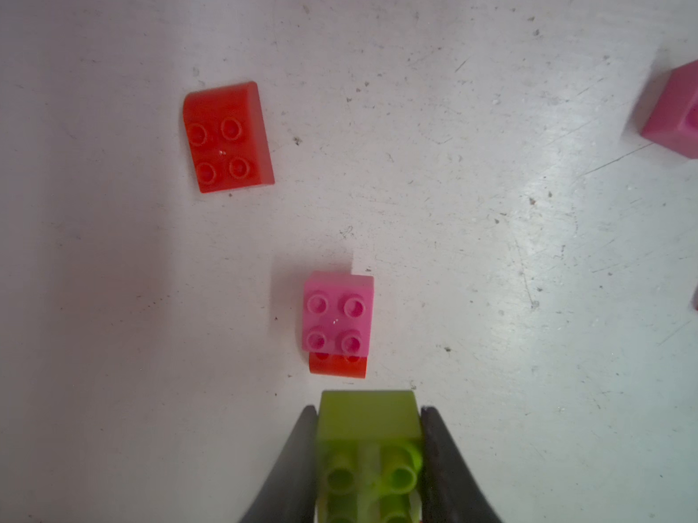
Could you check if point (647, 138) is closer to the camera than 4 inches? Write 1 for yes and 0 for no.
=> 0
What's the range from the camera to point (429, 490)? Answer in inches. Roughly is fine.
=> About 3 inches from the camera.
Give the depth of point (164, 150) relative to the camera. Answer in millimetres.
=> Approximately 163 millimetres.
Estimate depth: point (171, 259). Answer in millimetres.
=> Somewhere near 176 millimetres.
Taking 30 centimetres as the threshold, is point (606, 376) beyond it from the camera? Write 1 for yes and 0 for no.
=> 0
